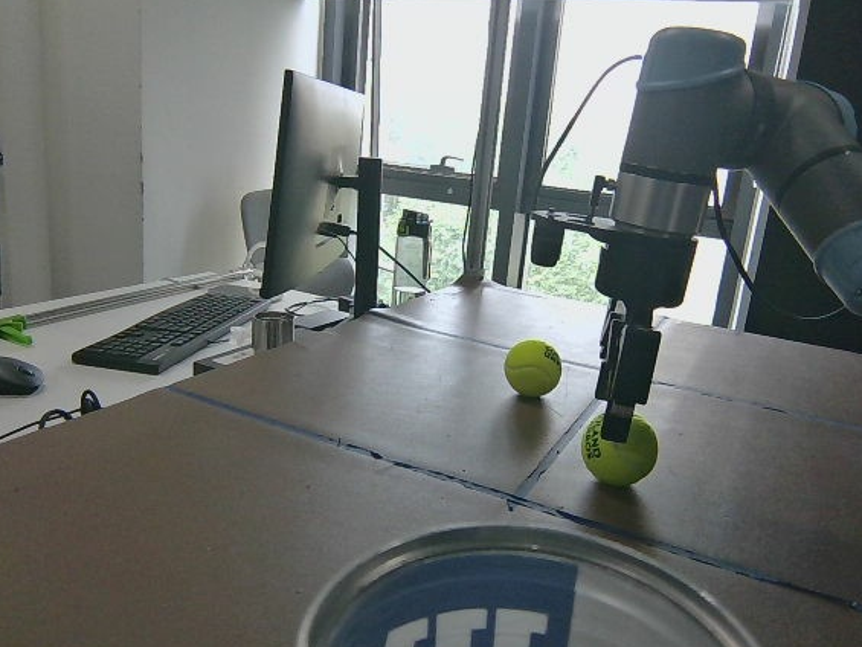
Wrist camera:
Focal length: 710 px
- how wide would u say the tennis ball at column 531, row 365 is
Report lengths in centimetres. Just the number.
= 6.4
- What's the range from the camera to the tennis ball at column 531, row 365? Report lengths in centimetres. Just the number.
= 80.2
